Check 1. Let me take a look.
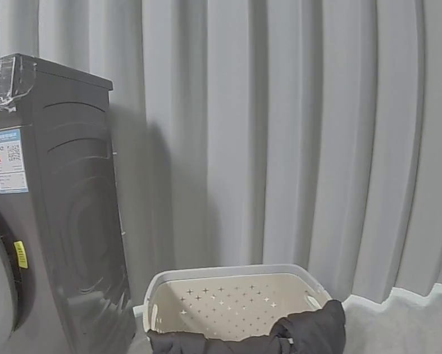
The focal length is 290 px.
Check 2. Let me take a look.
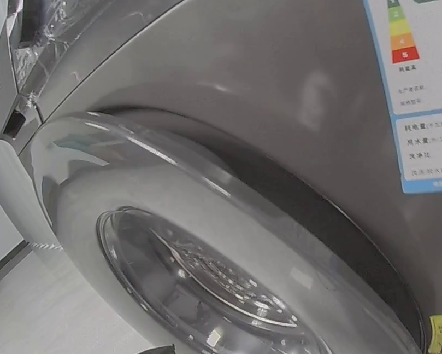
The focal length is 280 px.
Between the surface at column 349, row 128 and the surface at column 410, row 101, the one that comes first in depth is the surface at column 410, row 101.
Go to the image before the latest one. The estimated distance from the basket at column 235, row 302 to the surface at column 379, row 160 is seventy-three centimetres.
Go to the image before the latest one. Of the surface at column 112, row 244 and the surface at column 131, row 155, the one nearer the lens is the surface at column 112, row 244.
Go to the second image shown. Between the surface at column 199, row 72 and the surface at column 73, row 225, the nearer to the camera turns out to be the surface at column 199, row 72.
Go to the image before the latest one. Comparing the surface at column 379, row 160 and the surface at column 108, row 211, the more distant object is the surface at column 379, row 160.
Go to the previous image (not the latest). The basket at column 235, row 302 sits seventy-one centimetres from the camera.
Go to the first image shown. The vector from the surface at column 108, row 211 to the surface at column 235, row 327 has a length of forty-eight centimetres.
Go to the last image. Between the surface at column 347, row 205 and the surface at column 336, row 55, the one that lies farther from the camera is the surface at column 347, row 205.
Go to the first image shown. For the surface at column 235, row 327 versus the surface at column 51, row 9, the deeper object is the surface at column 51, row 9.
